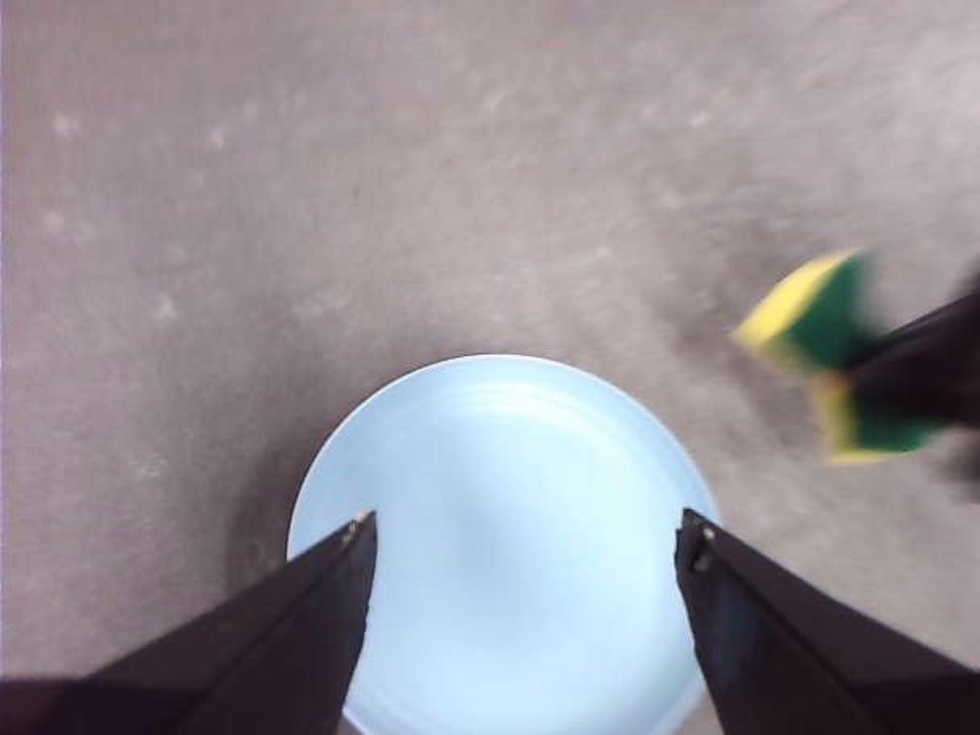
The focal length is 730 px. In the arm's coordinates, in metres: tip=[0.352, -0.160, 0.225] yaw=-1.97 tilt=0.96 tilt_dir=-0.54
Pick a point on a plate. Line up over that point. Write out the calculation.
Plate: at (527, 648)
Going straight down, the gripper lands at: (435, 726)
Error right in the image ~ 0.040 m
Error up in the image ~ 0.034 m
Image right, in the arm's axes = (cos(yaw), sin(yaw)) = (cos(-1.97), sin(-1.97)) = (-0.389, -0.921)
Image up, in the arm's axes = (-sin(yaw), cos(yaw)) = (0.921, -0.389)
Move = error right * image right + error up * image up = 0.040 * (-0.389, -0.921) + 0.034 * (0.921, -0.389) = (0.016, -0.050) m
New position = tip + move = (0.352, -0.160) + (0.016, -0.050) = (0.368, -0.210) m
Distance to move = sqrt(0.016**2 + (-0.050)**2) = 0.052 m
Lined up already (within 0.02 m)? 0.052 >= 0.02, so no
